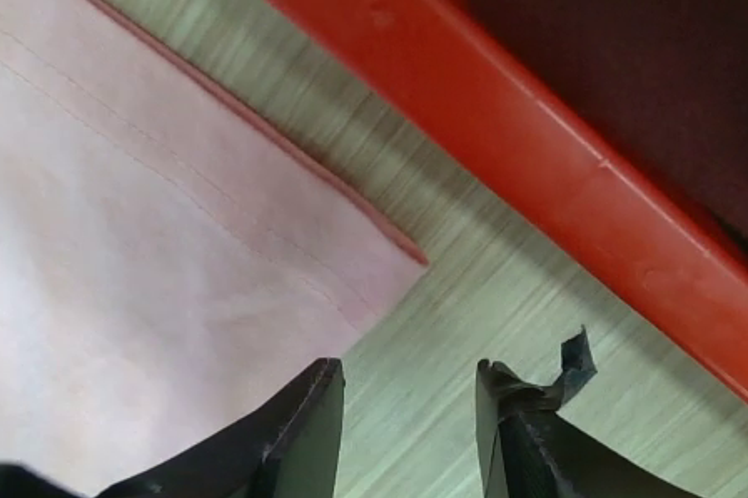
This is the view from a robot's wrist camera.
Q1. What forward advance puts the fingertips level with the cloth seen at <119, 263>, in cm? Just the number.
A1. 4

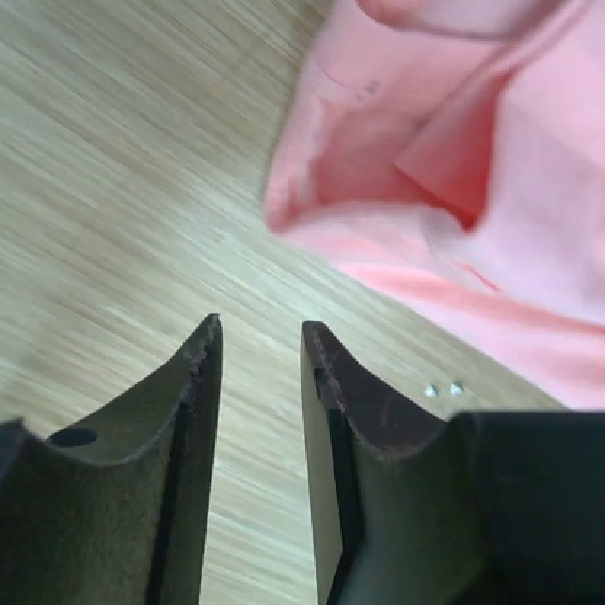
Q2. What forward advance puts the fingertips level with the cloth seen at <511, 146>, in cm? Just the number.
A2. 6

